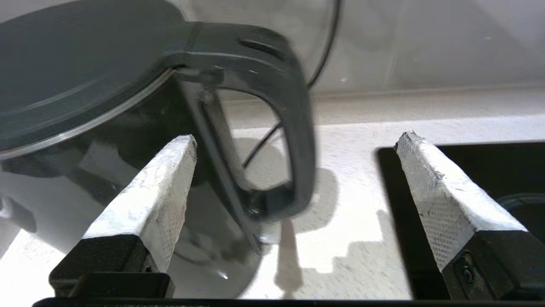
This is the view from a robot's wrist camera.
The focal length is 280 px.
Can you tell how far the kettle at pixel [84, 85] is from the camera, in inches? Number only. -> 4.4
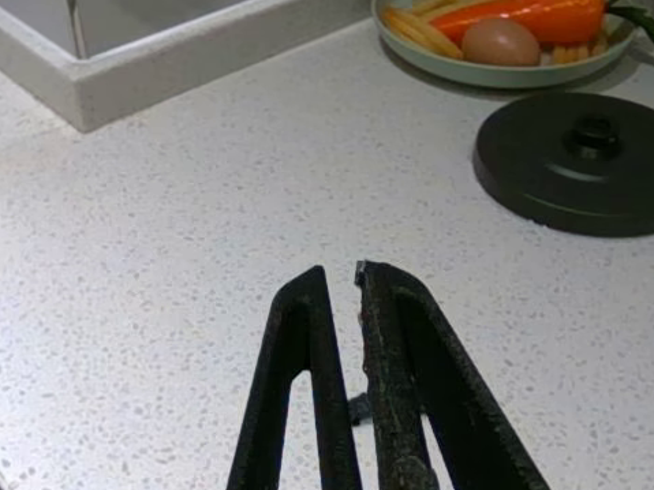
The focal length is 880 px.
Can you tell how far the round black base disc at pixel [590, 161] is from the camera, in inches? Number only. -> 21.6
